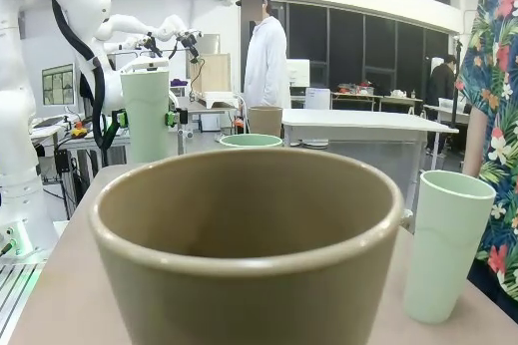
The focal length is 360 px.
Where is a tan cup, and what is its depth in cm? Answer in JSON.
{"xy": [263, 119], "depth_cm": 84.2}
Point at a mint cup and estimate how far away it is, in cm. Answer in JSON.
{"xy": [454, 199], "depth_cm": 28.9}
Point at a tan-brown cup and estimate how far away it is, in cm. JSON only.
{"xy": [235, 299], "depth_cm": 5.9}
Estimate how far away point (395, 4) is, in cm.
477.7
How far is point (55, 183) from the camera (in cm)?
237.6
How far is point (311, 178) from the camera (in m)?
0.112
